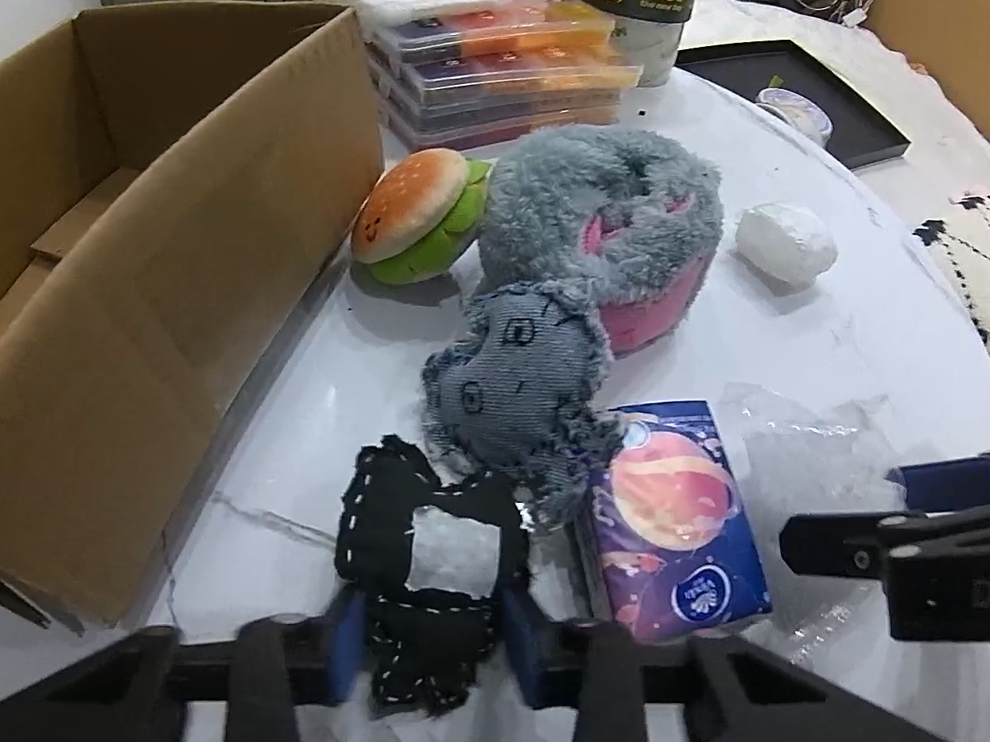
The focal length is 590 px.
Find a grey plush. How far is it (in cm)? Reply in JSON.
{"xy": [507, 395], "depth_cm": 16.7}
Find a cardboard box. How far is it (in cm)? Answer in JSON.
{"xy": [70, 392], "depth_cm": 10.8}
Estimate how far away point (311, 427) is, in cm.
19.2
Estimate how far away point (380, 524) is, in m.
0.15
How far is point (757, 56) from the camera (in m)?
0.85
